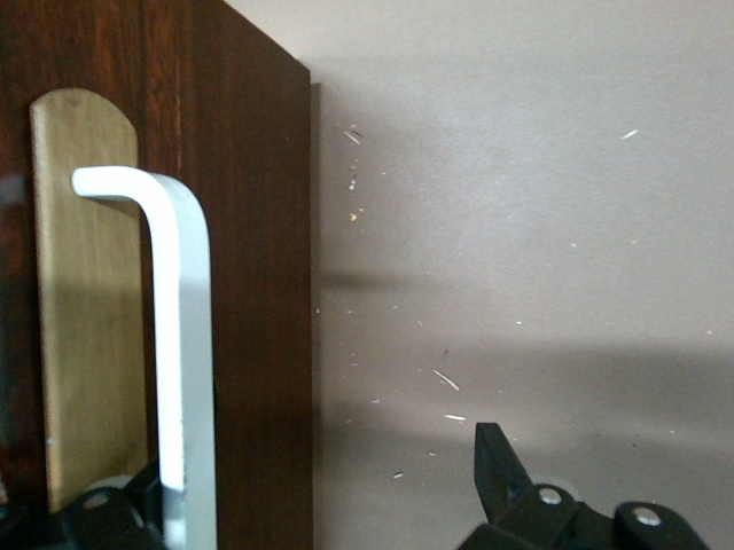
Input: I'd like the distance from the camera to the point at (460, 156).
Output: 23.0 cm
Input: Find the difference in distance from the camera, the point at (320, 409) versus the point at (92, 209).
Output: 14.7 cm
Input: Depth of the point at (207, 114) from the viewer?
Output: 16.0 cm
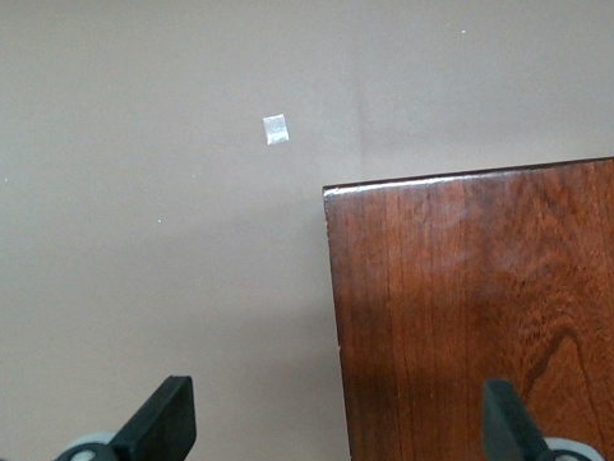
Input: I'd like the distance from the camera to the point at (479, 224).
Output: 33.0 cm
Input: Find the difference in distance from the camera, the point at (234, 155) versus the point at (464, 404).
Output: 21.6 cm
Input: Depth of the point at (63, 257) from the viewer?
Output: 57.8 cm
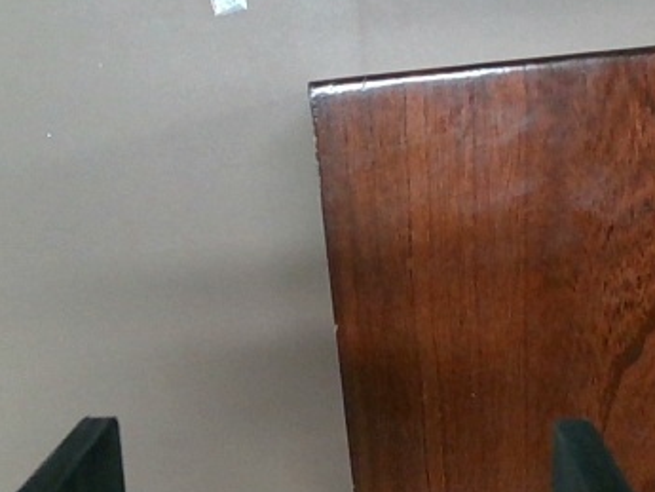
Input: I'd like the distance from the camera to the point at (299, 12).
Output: 51.6 cm
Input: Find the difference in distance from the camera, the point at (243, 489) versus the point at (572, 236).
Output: 24.8 cm
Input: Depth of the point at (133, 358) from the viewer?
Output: 56.4 cm
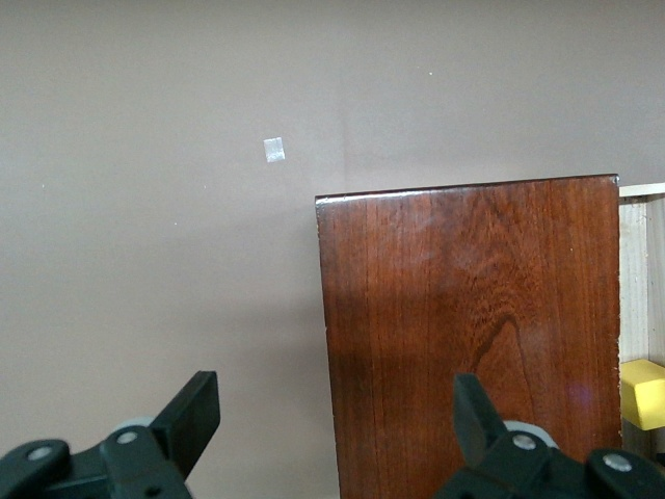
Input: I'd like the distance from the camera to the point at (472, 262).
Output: 34.1 cm
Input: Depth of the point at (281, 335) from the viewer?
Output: 55.7 cm
